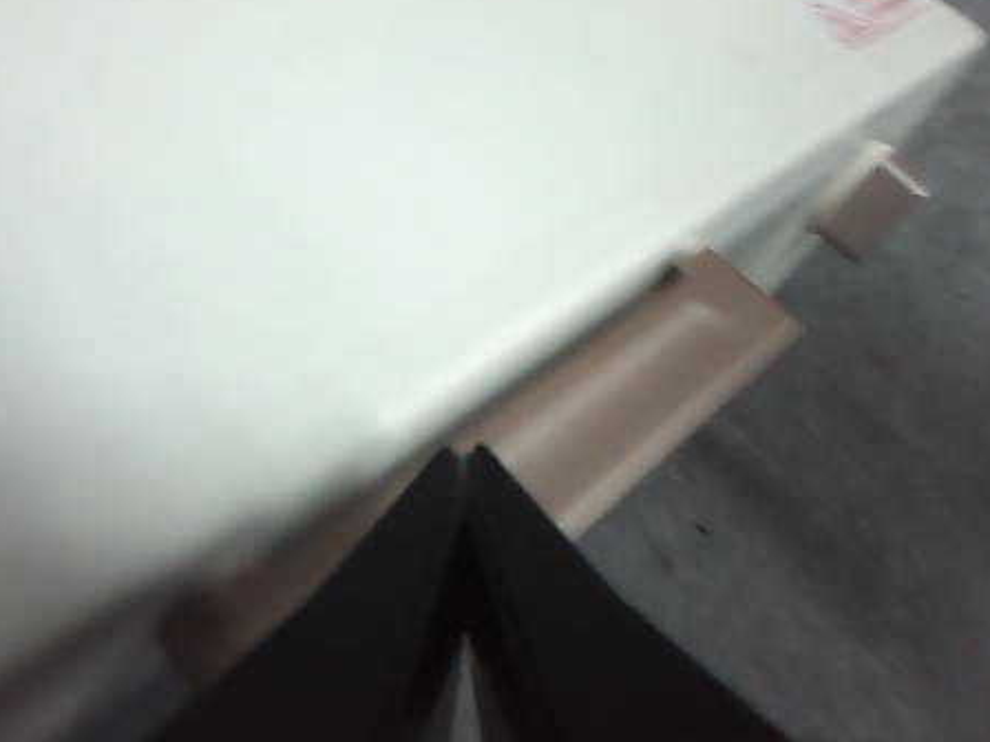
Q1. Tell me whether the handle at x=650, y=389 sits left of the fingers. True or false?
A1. False

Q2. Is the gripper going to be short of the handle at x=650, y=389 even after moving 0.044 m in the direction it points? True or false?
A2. True

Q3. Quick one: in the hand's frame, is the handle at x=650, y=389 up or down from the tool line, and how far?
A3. 0.020 m down

